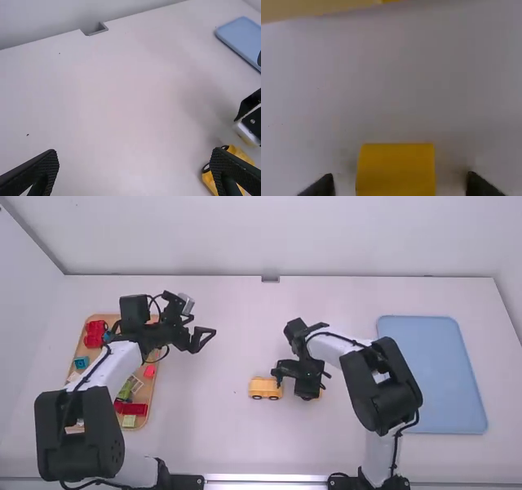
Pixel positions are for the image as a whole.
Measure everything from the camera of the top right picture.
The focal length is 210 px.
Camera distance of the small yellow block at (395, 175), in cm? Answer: 7.7
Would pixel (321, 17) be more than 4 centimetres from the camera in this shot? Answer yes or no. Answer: Yes
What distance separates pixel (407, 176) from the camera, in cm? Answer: 7.6
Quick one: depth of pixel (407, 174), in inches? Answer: 3.0
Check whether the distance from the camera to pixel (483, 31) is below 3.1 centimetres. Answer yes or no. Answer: No
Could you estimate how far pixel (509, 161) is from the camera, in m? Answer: 0.087
